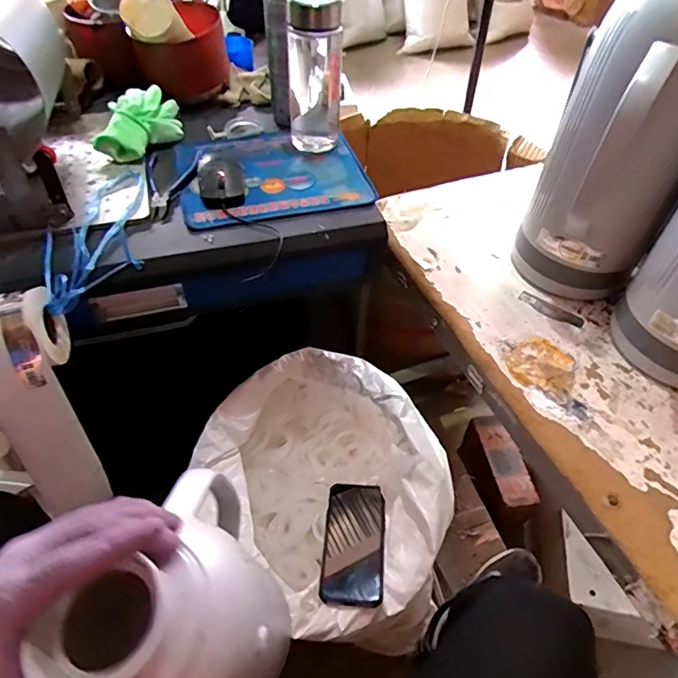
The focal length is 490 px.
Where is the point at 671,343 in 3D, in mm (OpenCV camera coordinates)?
(363, 5, 541)

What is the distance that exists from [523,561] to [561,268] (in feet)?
1.68

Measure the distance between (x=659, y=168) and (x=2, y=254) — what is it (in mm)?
722

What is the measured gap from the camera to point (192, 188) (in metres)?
0.66

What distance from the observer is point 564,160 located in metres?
0.57

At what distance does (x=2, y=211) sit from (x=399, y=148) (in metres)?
1.05

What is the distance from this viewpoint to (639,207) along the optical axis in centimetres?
55.3

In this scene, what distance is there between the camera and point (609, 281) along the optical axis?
0.64 meters

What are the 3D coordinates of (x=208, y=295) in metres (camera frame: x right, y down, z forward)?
(-0.171, -0.057, 0.647)

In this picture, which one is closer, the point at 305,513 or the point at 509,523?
the point at 305,513

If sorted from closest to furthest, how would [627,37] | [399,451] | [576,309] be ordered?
[627,37], [576,309], [399,451]

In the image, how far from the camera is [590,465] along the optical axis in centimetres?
49.2

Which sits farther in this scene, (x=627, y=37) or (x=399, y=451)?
(x=399, y=451)

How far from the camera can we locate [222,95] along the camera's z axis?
0.78 m

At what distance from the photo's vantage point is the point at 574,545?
953 millimetres

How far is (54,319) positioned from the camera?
54.4 cm

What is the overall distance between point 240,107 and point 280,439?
546 mm

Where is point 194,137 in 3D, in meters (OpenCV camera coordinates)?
(-0.212, -0.294, 0.720)

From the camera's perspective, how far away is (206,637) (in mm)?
302

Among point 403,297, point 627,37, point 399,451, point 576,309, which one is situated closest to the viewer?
point 627,37

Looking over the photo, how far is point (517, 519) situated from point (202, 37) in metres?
1.12

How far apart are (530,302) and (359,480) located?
0.36 metres

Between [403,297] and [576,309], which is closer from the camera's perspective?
[576,309]
